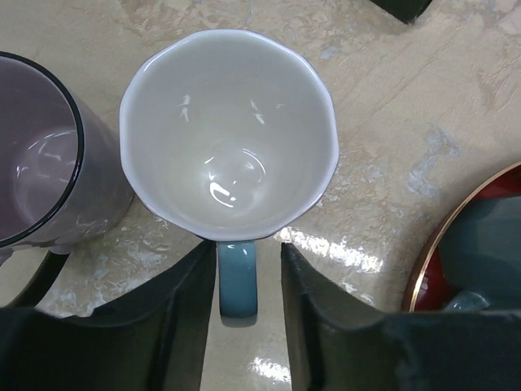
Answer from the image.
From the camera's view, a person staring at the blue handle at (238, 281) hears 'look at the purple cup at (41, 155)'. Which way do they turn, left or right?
Left
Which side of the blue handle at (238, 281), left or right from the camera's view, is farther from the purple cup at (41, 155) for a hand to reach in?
Right
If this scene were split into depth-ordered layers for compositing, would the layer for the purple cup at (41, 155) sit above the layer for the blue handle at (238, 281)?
No
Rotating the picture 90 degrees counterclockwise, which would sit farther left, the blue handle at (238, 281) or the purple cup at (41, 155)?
The purple cup
